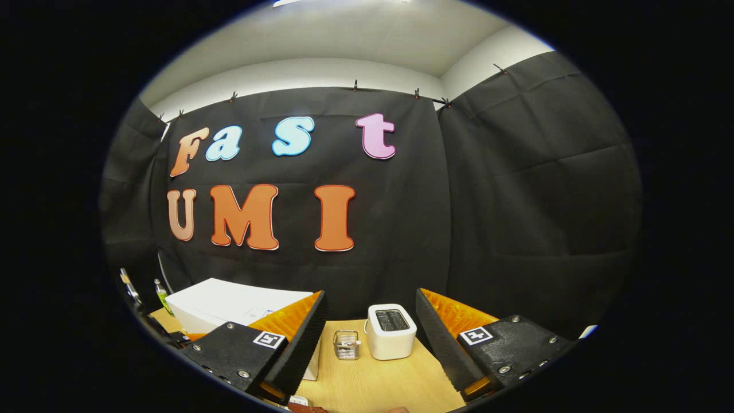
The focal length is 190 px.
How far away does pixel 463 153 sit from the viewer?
84.7cm

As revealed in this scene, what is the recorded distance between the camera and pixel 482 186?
74.4cm

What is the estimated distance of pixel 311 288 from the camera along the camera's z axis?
72.7cm

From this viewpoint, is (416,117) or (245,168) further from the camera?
(416,117)

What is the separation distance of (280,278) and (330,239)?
314 millimetres

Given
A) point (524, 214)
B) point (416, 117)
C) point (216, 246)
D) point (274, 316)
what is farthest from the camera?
point (416, 117)

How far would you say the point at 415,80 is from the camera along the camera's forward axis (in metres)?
1.35

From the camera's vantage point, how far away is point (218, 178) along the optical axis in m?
0.66

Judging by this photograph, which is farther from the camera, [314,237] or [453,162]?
[453,162]

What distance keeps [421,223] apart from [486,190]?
1.200 ft

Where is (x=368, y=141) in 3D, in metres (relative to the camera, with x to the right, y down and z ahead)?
(0.001, -0.368, 0.799)

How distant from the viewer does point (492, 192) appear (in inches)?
27.24

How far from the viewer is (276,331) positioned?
3.05 inches

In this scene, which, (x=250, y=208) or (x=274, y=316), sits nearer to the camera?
(x=274, y=316)

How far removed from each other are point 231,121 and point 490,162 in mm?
1353

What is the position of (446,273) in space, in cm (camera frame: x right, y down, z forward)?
(41.8, 37.8, 85.9)

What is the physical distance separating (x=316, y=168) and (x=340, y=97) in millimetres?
485

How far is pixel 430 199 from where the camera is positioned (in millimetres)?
874

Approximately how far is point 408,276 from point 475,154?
30.46 inches

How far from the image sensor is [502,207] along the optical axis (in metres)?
0.64

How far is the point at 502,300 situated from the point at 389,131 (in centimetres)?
105.2

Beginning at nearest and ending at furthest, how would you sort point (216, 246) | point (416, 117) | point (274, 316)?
point (274, 316)
point (216, 246)
point (416, 117)

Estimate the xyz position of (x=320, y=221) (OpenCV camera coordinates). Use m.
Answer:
(-0.201, 0.048, 0.751)
